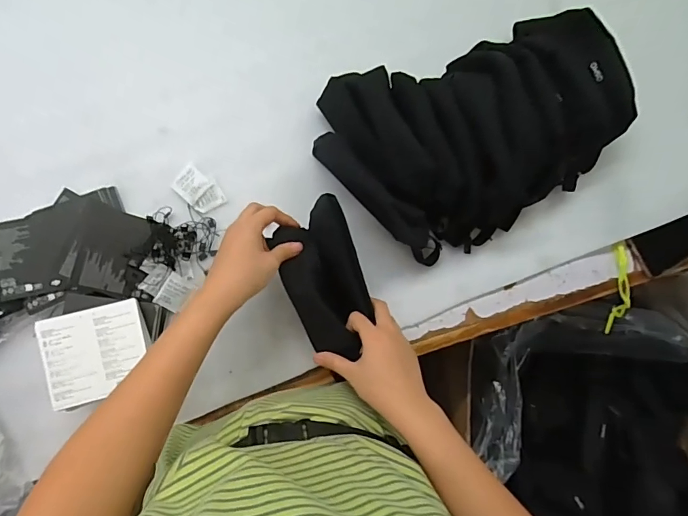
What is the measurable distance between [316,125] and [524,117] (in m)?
0.276

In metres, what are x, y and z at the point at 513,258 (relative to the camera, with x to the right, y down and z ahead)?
(0.237, 0.001, 0.598)

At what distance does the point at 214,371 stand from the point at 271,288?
12.3cm

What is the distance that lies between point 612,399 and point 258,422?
0.774m

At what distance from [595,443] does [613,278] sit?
0.422m

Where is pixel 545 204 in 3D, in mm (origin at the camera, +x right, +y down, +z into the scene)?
(283, -75, 603)

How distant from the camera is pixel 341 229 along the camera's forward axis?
0.480 meters

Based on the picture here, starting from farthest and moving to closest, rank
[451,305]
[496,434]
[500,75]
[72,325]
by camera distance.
[496,434], [451,305], [500,75], [72,325]

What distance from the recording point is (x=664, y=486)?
0.829m

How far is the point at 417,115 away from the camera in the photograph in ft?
1.688

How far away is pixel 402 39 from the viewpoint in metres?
0.637

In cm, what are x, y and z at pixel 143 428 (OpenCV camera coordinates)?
(-15.8, 13.5, 33.3)

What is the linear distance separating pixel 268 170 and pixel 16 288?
0.333 m

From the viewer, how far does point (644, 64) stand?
2.624 feet

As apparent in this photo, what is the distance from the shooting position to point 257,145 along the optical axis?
0.610m

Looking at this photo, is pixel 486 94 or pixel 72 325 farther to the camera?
pixel 486 94

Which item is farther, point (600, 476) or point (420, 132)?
point (600, 476)

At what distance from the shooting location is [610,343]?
28.39 inches

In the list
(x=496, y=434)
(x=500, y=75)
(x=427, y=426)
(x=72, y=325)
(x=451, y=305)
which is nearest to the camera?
(x=427, y=426)

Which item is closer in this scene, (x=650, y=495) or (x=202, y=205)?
(x=202, y=205)

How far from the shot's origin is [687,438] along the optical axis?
0.926m

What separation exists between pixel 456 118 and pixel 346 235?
19.5 centimetres

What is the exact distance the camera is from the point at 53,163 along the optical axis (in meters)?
0.611
